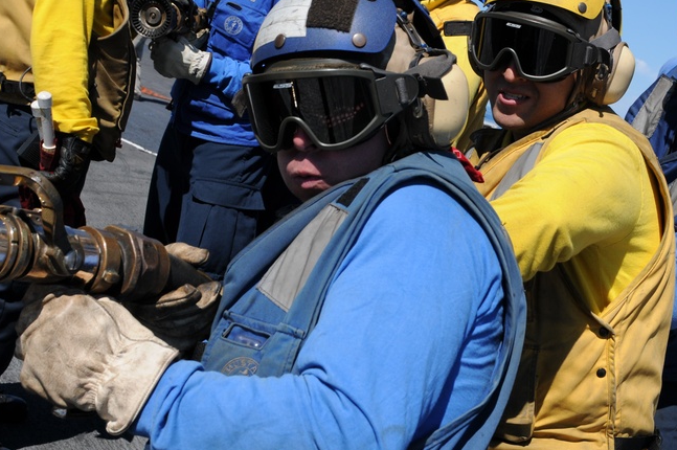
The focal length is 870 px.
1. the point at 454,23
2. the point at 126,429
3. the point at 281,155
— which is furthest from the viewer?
the point at 454,23

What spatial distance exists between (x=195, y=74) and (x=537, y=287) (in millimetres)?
2236

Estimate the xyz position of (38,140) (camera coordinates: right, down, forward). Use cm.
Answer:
(-115, -32, 343)

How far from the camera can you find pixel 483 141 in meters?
2.87

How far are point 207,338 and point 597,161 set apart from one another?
104 centimetres

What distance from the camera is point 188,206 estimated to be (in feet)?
13.7

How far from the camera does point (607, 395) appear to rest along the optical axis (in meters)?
2.20

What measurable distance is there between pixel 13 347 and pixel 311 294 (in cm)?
247

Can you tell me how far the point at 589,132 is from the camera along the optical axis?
2.32m

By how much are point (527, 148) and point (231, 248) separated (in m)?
2.03

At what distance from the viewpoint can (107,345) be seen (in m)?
1.57

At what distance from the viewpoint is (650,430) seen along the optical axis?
234cm

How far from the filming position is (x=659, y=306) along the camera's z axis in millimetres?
2275

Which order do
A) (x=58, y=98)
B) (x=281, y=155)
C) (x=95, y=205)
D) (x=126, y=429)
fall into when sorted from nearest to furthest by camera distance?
(x=126, y=429), (x=281, y=155), (x=58, y=98), (x=95, y=205)

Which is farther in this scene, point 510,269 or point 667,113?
point 667,113

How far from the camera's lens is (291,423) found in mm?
1415

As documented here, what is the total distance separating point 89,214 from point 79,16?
14.0 feet

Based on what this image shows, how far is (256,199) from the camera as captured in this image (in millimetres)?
4192

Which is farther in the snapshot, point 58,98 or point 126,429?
point 58,98

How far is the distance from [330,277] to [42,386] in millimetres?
553

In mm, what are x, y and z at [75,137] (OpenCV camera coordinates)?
(-1053, -351, 3577)

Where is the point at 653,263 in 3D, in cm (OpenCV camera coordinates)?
(83, 10, 224)

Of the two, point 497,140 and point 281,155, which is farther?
point 497,140
